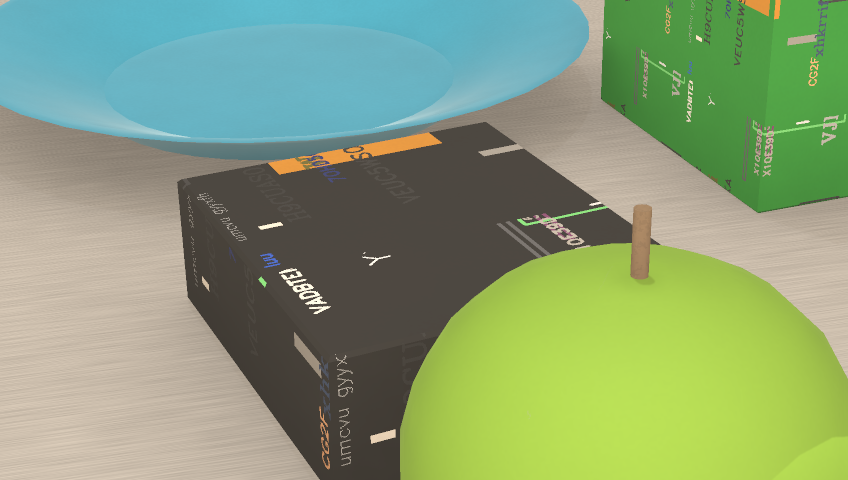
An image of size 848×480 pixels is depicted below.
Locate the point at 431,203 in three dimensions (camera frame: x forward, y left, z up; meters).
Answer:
(0.313, -0.002, 0.007)

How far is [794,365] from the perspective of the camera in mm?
202

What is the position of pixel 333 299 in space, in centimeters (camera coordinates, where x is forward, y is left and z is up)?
(27.6, 1.6, -1.1)

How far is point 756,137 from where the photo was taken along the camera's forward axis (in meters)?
0.37

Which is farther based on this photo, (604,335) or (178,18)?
(178,18)

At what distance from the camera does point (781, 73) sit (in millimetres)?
361

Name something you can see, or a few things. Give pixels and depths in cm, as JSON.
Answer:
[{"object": "plate", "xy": [276, 67], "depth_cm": 46.7}]

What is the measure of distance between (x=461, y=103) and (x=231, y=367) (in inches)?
5.09

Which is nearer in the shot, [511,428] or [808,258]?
[511,428]

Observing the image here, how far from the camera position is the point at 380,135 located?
40.6cm

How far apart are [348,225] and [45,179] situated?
130 millimetres

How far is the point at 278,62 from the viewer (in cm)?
47.1

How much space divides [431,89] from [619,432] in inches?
10.43

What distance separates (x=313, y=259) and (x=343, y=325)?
0.03 meters

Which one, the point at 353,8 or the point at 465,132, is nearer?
the point at 465,132

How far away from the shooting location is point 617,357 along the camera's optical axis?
19.7cm

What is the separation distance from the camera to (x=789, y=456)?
0.20 meters

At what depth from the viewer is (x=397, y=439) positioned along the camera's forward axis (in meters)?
0.27
